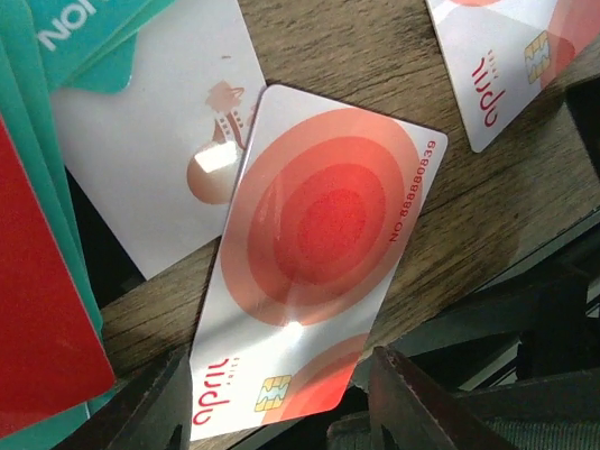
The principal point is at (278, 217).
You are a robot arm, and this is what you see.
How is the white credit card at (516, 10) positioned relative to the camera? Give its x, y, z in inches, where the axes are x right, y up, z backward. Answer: (2.2, 1.9, -4.0)
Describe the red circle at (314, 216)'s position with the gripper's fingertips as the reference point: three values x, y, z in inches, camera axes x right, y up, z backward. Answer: (0.3, 1.4, -0.1)
